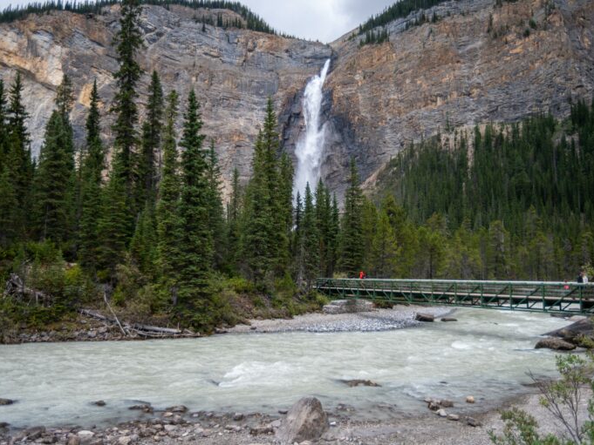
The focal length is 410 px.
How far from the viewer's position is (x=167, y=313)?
75.6 feet

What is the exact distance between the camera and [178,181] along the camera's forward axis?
24837mm

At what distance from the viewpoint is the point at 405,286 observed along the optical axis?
108 feet

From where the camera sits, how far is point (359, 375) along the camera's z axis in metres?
13.7

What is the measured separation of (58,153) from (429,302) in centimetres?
3038

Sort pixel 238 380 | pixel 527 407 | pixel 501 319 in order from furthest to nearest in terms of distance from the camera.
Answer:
1. pixel 501 319
2. pixel 238 380
3. pixel 527 407

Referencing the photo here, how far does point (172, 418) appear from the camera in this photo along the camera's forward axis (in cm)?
897

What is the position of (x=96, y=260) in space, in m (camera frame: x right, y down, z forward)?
(-12.67, 2.43, 26.35)

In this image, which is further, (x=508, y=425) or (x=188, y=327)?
(x=188, y=327)

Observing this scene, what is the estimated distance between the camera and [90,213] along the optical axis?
2827 centimetres

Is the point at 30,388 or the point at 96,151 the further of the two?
the point at 96,151

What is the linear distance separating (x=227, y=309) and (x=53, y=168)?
18153 mm

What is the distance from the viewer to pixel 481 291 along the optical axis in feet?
84.7

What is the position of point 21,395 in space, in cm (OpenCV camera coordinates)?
(-708, 446, 1076)

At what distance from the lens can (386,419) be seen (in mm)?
9191

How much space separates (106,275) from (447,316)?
85.4 ft

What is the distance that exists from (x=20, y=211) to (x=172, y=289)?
1537 cm

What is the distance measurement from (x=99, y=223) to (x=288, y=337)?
14.3 m

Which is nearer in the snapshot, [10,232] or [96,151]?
[10,232]

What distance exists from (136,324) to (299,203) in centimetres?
3403

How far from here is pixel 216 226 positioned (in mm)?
37579

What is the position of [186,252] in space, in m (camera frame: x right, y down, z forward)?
(-6.25, 1.73, 23.44)

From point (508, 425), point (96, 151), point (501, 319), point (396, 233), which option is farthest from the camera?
point (396, 233)
